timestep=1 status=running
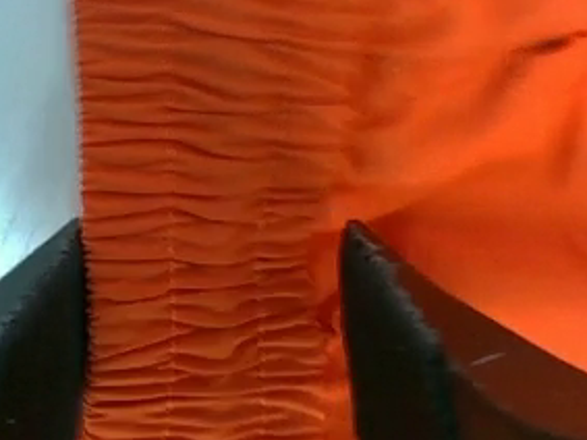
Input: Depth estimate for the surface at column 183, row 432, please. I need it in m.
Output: 0.135 meters
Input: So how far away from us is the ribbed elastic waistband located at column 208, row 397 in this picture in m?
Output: 0.136 meters
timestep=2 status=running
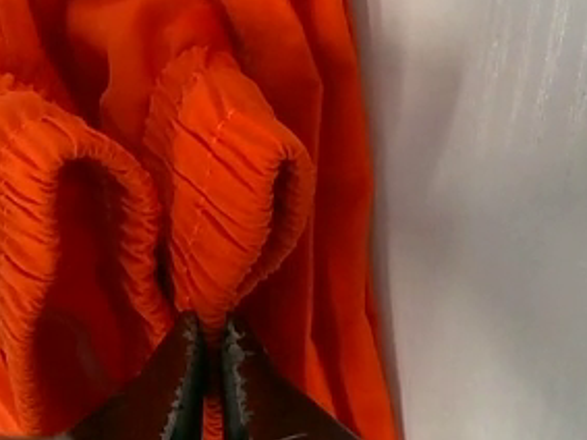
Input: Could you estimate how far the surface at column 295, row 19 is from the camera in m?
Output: 0.164 meters
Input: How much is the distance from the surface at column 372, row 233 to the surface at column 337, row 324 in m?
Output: 0.022 meters
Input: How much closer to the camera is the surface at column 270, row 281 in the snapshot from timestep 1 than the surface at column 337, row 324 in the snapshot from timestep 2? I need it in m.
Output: 0.044 meters
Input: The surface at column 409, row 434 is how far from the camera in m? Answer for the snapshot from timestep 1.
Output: 0.095 meters
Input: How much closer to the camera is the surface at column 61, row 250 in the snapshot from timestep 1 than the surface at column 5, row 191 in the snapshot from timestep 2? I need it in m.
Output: 0.030 meters
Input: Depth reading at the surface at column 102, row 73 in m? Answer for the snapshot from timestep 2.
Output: 0.166 meters
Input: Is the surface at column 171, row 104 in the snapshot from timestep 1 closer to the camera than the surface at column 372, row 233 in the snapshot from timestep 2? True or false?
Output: true
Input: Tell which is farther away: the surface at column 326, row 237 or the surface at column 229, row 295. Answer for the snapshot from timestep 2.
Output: the surface at column 326, row 237
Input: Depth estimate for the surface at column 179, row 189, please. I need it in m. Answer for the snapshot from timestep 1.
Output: 0.131 meters
